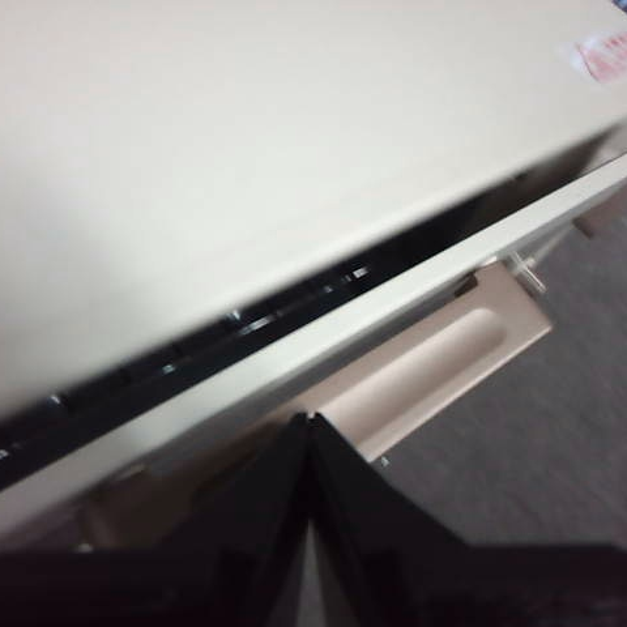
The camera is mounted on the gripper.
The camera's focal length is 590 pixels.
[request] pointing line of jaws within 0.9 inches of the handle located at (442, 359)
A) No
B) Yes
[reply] A
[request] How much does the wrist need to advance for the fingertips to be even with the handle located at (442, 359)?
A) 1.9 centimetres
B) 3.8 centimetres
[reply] B
